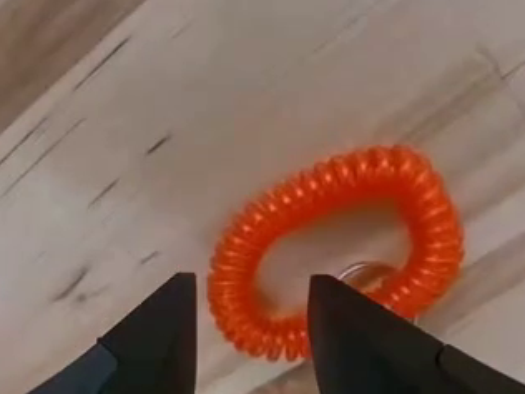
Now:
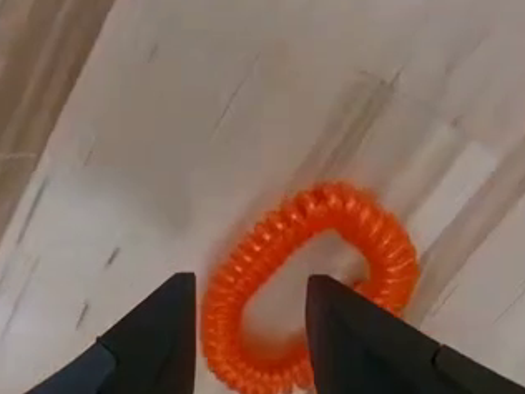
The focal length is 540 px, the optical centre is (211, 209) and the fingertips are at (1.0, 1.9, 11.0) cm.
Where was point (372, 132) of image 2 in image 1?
[468, 116]
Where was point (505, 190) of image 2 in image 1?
out of view
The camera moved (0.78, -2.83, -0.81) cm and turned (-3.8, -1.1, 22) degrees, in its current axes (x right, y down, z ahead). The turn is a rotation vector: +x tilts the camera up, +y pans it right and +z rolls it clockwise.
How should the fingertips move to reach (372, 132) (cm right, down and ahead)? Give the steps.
In image 1: (468, 116)
Lens distortion: small
With the camera's turn undone = (468, 116) rotated by (3.8, 1.1, -22) degrees = (424, -16)
Disparity in y = -16 - 132 = -148 px
Pixels from centre = -16 - 209 = -225 px
Depth = (focal length * move down - pixels from centre * move ahead) / disparity = (540 * (-2.83) - (-225) * (-0.81)) / (-148) = (-1528.2 - 182.25) / (-148) = -1710.45 / (-148) = 11.6 cm
Right of the camera = (x - centre x) * depth / focal length = (372 - 211) * 11.6 / 540 = 3.5 cm
Down from the camera = (y - centre y) * depth / focal length = (132 - 209) * 11.6 / 540 = -1.7 cm
Offset = (right, down, depth) - fingertips = (3.5, -1.7, 11.6) - (1.0, 1.9, 11.0) = (2.5, -3.6, 0.6) cm
Between the fingers? no
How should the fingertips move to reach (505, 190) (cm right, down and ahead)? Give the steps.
In image 1: out of view, so can't triangulate
Depth ~ 12.5 cm
Right of the camera = (x - centre x) * depth / focal length = (505 - 211) * 12.5 / 540 = 6.8 cm
Down from the camera = (y - centre y) * depth / focal length = (190 - 209) * 12.5 / 540 = -0.4 cm
Offset = (right, down, depth) - fingertips = (6.8, -0.4, 12.5) - (1.0, 1.9, 11.0) = (5.8, -2.3, 1.5) cm
Between the fingers? no
